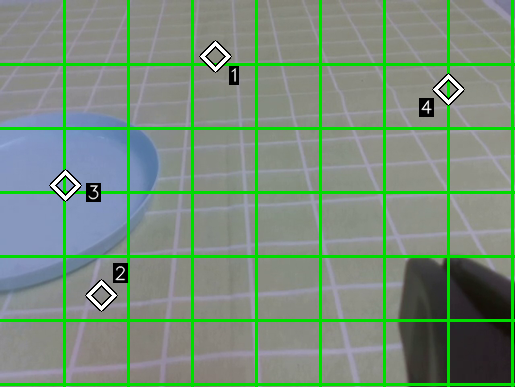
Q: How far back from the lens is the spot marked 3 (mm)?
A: About 364 millimetres
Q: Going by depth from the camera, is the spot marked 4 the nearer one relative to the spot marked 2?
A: No
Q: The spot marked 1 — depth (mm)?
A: About 529 millimetres
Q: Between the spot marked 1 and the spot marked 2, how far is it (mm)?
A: About 325 millimetres
